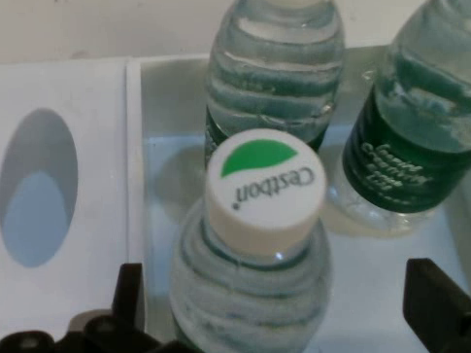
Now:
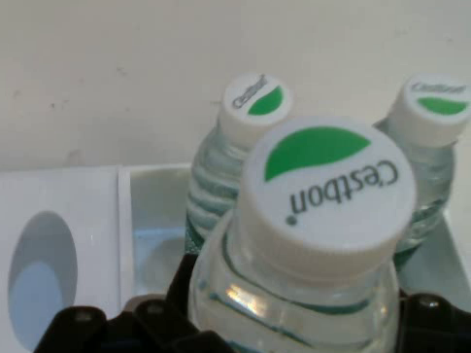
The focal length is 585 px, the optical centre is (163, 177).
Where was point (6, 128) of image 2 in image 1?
[3, 26]
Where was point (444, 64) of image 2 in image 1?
out of view
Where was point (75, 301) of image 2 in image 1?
[75, 212]
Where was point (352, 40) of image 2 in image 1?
out of view
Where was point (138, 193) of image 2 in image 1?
[150, 91]
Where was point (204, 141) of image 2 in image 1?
[229, 11]
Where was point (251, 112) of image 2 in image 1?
out of view
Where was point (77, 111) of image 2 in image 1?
[83, 6]
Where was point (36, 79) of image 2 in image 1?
out of view
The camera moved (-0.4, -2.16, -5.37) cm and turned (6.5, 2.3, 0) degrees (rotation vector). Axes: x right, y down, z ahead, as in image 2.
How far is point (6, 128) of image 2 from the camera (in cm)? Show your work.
In image 1: (3, 26)
Lens distortion: small
With the camera's turn undone = (3, 26) rotated by (-6.5, -2.3, 0) degrees = (-19, 94)
Disparity in y = 94 − 128 = -34 px
Pixels from centre = 94 − 177 = -83 px
Depth = (focal length × move down − pixels from centre × move ahead) / disparity = (585 × (-2.16) − (-83) × (-5.37)) / (-34) = (-1263.6 − 445.71) / (-34) = -1709.31 / (-34) = 50.3 cm
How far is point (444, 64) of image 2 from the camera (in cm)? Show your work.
In image 1: out of view, so can't triangulate
Depth ≈ 54.1 cm
